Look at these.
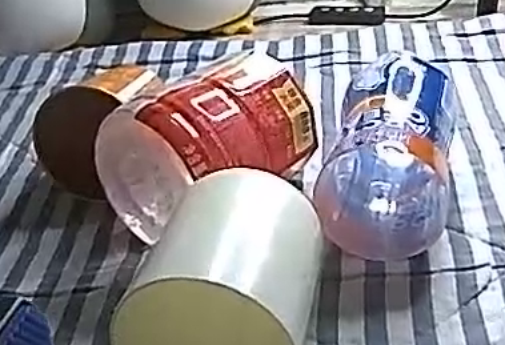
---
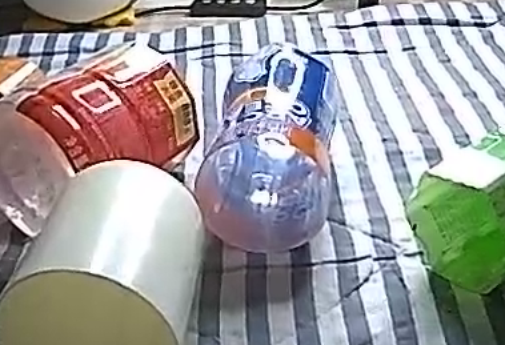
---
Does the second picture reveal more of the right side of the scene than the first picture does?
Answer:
Yes.
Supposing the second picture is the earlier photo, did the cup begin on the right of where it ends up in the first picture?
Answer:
No.
